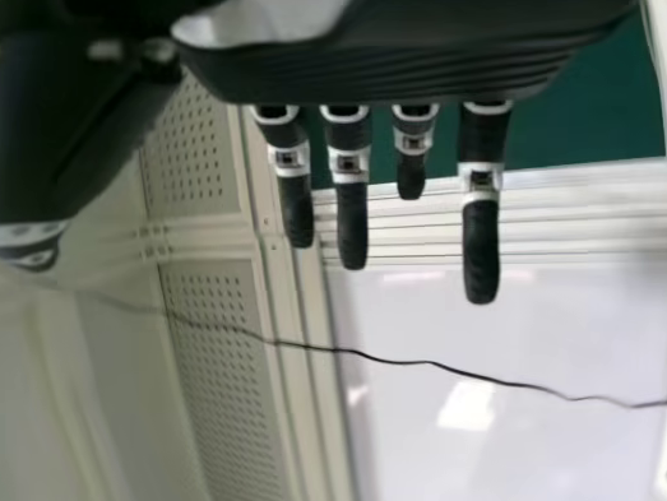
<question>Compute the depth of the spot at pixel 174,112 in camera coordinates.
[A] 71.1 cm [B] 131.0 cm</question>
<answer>[A] 71.1 cm</answer>
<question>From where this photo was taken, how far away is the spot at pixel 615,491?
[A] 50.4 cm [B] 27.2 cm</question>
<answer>[A] 50.4 cm</answer>
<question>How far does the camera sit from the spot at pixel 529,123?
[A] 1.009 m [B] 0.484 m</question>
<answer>[B] 0.484 m</answer>
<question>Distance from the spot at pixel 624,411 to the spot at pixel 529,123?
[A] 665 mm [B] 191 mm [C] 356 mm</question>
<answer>[C] 356 mm</answer>
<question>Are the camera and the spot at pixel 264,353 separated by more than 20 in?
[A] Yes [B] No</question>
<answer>[A] Yes</answer>
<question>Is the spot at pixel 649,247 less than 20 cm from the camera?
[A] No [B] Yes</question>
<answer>[A] No</answer>
